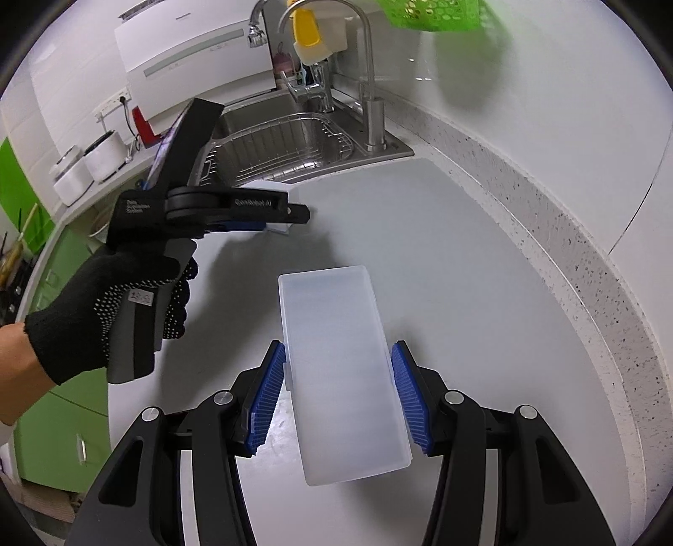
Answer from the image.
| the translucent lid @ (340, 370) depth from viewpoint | 12.0cm |
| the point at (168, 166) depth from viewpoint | 12.8cm |
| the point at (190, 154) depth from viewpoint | 13.9cm |
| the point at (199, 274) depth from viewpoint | 26.7cm |
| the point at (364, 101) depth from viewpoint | 32.5cm |
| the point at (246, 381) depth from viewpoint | 8.6cm |
